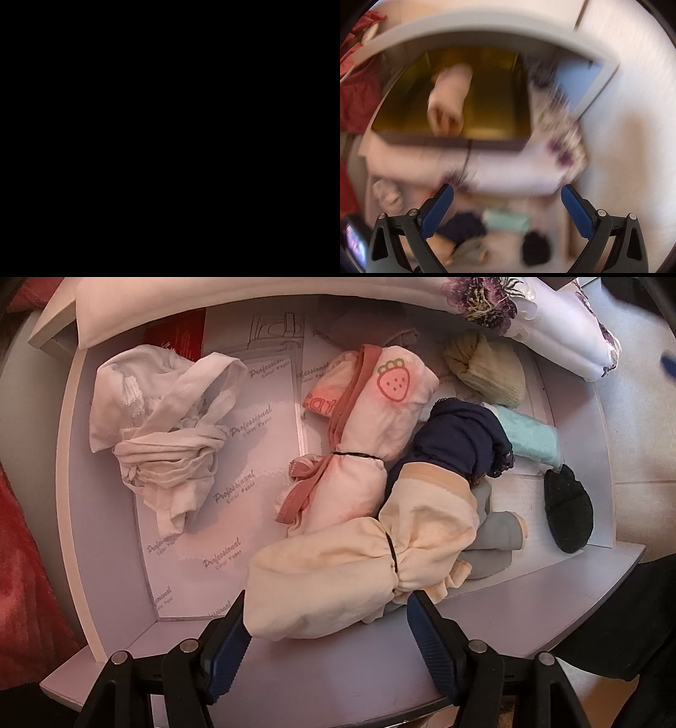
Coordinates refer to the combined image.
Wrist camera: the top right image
Operator: From the camera's point of view, is the gold tray at (495, 100) or the point at (452, 140) farther away? Answer in a sentence.
Robot: The gold tray at (495, 100) is more distant.
Operator: Depth estimate for the point at (512, 89), please. A rough figure will do. Answer in a sentence.
Robot: The camera is 11 in from the point at (512, 89).
Operator: From the camera's point of view, is the point at (540, 146) or the point at (507, 82) farther away? Answer in a sentence.
Robot: The farther one is the point at (507, 82).
Operator: Under 5 in from the camera, the point at (426, 73)? True or false?
Robot: False.
Operator: Is the point at (493, 192) more than 10 in from where the picture was taken? True or false?
Robot: False.
Operator: the depth at the point at (446, 124)? A rough figure will do. Tell me briefly.
Robot: Approximately 7 in.
